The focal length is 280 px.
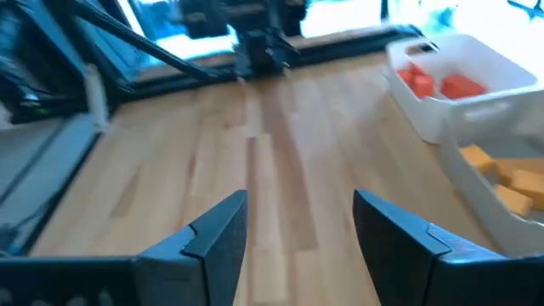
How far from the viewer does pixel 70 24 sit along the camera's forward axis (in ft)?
1.773

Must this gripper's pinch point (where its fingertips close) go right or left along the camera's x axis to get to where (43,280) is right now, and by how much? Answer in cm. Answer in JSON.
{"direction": "left", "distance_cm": 4.1}

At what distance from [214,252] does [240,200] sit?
0.030 meters

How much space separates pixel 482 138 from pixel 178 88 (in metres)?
0.616

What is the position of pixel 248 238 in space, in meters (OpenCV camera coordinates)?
(-0.036, 0.107, 0.350)

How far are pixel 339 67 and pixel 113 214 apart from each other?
532 mm

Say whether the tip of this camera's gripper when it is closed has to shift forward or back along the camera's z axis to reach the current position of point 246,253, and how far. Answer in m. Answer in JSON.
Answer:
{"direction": "forward", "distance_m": 0.226}

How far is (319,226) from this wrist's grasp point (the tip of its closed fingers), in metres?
0.252

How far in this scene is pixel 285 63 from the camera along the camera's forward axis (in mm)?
637

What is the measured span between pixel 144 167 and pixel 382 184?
1.287 ft

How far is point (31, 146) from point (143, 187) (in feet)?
1.188

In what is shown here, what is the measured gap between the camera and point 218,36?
1.370ft

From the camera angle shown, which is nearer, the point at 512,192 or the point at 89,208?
the point at 512,192

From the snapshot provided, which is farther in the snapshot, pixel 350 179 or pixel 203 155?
pixel 203 155

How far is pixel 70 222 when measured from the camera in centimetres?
41.8

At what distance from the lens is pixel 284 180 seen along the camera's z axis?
411 millimetres

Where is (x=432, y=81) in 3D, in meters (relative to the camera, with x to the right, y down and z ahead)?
(0.270, -0.127, 0.476)

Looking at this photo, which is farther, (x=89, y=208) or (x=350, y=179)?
(x=89, y=208)

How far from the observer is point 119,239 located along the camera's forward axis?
1.248 feet

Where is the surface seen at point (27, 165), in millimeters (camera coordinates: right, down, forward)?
(-504, 23, 551)

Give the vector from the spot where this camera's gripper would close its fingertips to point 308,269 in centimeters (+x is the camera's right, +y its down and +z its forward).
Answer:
(2.5, 11.1, 20.0)

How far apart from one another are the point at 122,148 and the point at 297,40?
1.663 ft

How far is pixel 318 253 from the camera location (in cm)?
32.1

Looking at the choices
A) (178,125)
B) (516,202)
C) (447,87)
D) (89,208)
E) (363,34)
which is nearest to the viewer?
(516,202)

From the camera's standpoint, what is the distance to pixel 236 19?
1.310 feet

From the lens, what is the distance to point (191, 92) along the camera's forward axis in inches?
26.03

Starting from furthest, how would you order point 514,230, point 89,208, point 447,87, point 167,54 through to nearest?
point 167,54 → point 447,87 → point 89,208 → point 514,230
